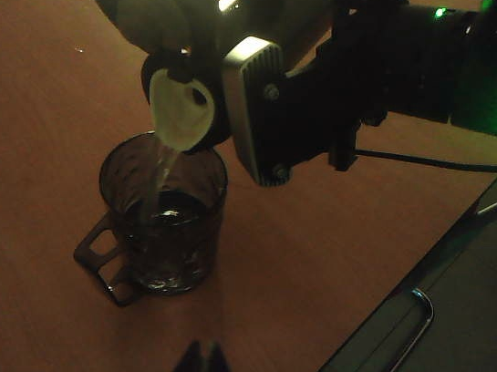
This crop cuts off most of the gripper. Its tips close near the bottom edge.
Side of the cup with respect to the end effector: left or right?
left

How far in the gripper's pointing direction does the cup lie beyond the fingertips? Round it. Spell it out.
six inches

